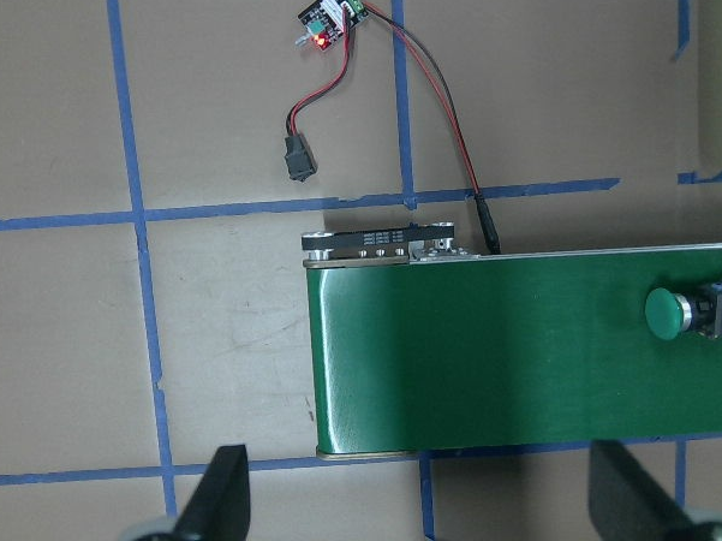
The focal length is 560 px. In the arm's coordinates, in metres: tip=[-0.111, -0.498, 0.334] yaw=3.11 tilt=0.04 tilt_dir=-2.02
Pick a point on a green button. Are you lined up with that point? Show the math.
Green button: at (662, 307)
Spot straight below the gripper: (384, 302)
Offset right in the picture ≈ 0.209 m
Offset up in the picture ≈ -0.007 m
Picture right, in the arm's axes = (cos(yaw), sin(yaw)) = (cos(3.11), sin(3.11)) = (-1.000, 0.032)
Picture up, in the arm's axes = (-sin(yaw), cos(yaw)) = (-0.032, -1.000)
Move = offset right × picture right + offset up × picture up = 0.209 × (-1.000, 0.032) + (-0.007) × (-0.032, -1.000) = (-0.209, 0.014) m
New position = tip + move = (-0.111, -0.498) + (-0.209, 0.014) = (-0.320, -0.484) m
Distance to move = √((-0.209)² + 0.014²) = 0.209 m
Lined up (within 0.02 m)? 0.209 ≥ 0.02, so no
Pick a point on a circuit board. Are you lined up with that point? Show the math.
Circuit board: at (323, 17)
Spot straight below the gripper: (384, 302)
Offset right in the picture ≈ -0.044 m
Offset up in the picture ≈ 0.233 m
Picture right, in the arm's axes = (cos(yaw), sin(yaw)) = (cos(3.11), sin(3.11)) = (-1.000, 0.032)
Picture up, in the arm's axes = (-sin(yaw), cos(yaw)) = (-0.032, -1.000)
Move = offset right × picture right + offset up × picture up = -0.044 × (-1.000, 0.032) + 0.233 × (-0.032, -1.000) = (0.037, -0.234) m
New position = tip + move = (-0.111, -0.498) + (0.037, -0.234) = (-0.074, -0.732) m
Distance to move = √(0.037² + (-0.234)²) = 0.237 m
Lined up (within 0.02 m)? 0.237 ≥ 0.02, so no
